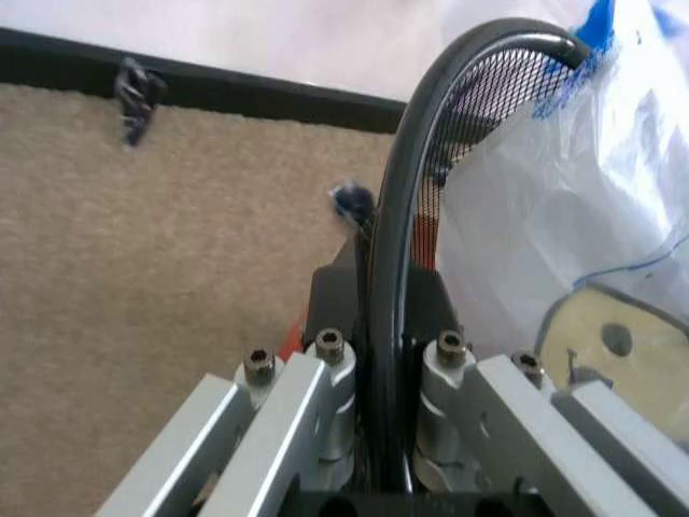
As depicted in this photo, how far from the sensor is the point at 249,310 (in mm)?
373

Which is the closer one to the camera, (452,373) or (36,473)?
(452,373)

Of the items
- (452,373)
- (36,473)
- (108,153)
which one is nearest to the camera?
(452,373)

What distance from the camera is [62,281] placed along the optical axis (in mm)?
307

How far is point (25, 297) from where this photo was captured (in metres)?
0.294

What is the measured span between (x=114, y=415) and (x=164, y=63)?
25.0 cm

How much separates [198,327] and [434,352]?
12.01 inches

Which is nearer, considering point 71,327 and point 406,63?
point 71,327

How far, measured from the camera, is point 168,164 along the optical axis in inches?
14.56

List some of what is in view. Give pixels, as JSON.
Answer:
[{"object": "bag", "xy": [560, 206]}]

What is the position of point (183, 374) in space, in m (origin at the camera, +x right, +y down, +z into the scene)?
(-0.149, 0.081, 0.332)

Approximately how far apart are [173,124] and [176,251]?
11.0cm

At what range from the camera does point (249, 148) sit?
0.415 metres

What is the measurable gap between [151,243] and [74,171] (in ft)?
0.275

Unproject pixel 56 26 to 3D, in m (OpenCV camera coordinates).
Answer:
(-0.238, -0.147, 0.291)

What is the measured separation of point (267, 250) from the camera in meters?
0.397

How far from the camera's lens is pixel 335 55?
377mm

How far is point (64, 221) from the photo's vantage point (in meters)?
0.318
